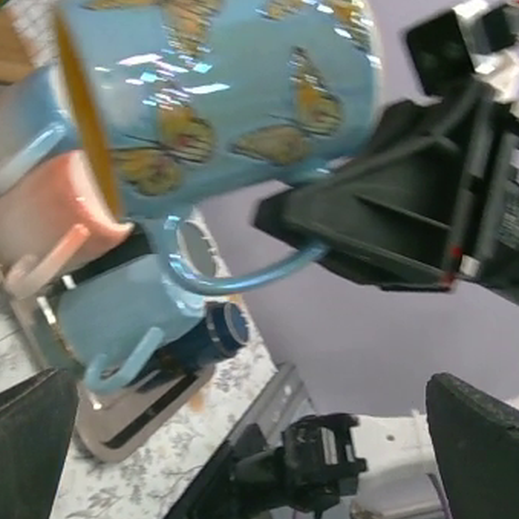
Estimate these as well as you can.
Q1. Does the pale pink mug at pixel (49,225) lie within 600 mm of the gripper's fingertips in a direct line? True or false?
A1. True

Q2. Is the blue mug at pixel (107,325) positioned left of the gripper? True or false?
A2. True

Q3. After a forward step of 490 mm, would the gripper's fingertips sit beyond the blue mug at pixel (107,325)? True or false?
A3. True

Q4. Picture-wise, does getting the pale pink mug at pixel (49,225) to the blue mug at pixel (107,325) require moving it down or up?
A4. Down

